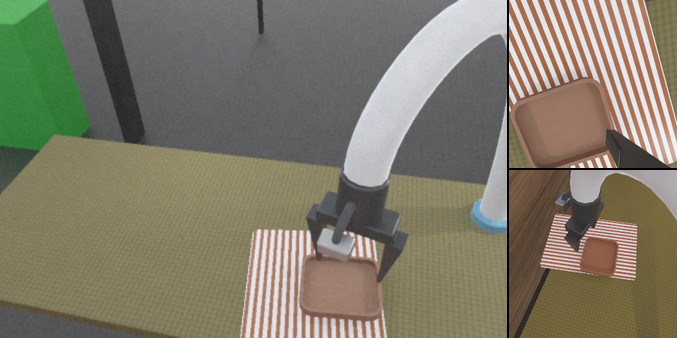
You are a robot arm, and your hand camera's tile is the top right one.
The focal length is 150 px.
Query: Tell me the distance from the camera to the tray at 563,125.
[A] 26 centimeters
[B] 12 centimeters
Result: A
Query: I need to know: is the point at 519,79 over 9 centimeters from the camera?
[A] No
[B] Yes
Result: B
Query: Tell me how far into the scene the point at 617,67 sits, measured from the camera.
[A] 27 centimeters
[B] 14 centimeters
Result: A
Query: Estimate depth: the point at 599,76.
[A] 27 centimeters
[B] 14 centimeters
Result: A
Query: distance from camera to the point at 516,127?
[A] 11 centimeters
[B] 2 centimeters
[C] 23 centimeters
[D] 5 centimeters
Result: C
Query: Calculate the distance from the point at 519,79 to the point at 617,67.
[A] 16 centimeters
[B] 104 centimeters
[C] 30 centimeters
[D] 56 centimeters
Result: A
